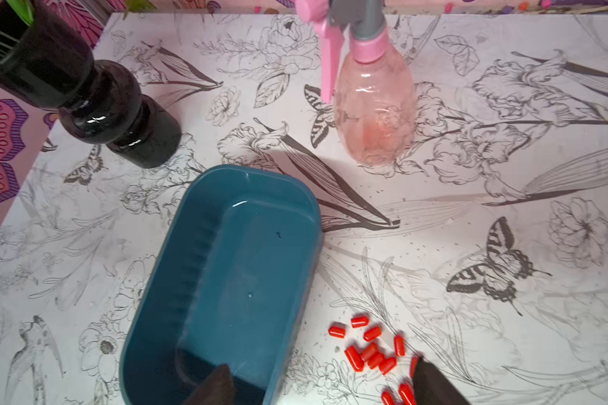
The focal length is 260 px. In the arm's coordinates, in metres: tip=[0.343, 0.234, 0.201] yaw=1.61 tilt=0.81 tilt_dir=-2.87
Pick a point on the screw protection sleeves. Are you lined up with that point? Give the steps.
Screw protection sleeves: at (376, 359)
Going straight down, the gripper lands at: (368, 343)
Offset right in the picture ≈ 0.008 m
Offset up in the picture ≈ -0.013 m
Picture right, in the arm's axes = (cos(yaw), sin(yaw)) = (cos(1.61), sin(1.61)) = (-0.039, 0.999)
Picture up, in the arm's axes = (-sin(yaw), cos(yaw)) = (-0.999, -0.039)
Move = offset right × picture right + offset up × picture up = 0.008 × (-0.039, 0.999) + (-0.013) × (-0.999, -0.039) = (0.013, 0.008) m
New position = tip + move = (0.343, 0.234) + (0.013, 0.008) = (0.356, 0.242) m
Distance to move = √(0.013² + 0.008²) = 0.015 m
Lined up (within 0.02 m)? 0.015 < 0.02, so yes
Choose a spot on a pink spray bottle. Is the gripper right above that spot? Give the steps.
Pink spray bottle: at (374, 113)
Going straight down, the gripper lands at: (368, 343)
Offset right in the picture ≈ 0.021 m
Offset up in the picture ≈ 0.191 m
Picture right, in the arm's axes = (cos(yaw), sin(yaw)) = (cos(1.61), sin(1.61)) = (-0.039, 0.999)
Picture up, in the arm's axes = (-sin(yaw), cos(yaw)) = (-0.999, -0.039)
Move = offset right × picture right + offset up × picture up = 0.021 × (-0.039, 0.999) + 0.191 × (-0.999, -0.039) = (-0.192, 0.014) m
New position = tip + move = (0.343, 0.234) + (-0.192, 0.014) = (0.151, 0.248) m
Distance to move = √((-0.192)² + 0.014²) = 0.193 m
Lined up (within 0.02 m)? 0.193 ≥ 0.02, so no
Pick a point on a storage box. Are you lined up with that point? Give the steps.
Storage box: at (240, 262)
Going straight down, the gripper lands at: (368, 343)
Offset right in the picture ≈ -0.154 m
Offset up in the picture ≈ 0.083 m
Picture right, in the arm's axes = (cos(yaw), sin(yaw)) = (cos(1.61), sin(1.61)) = (-0.039, 0.999)
Picture up, in the arm's axes = (-sin(yaw), cos(yaw)) = (-0.999, -0.039)
Move = offset right × picture right + offset up × picture up = -0.154 × (-0.039, 0.999) + 0.083 × (-0.999, -0.039) = (-0.077, -0.157) m
New position = tip + move = (0.343, 0.234) + (-0.077, -0.157) = (0.266, 0.077) m
Distance to move = √((-0.077)² + (-0.157)²) = 0.175 m
Lined up (within 0.02 m)? 0.175 ≥ 0.02, so no
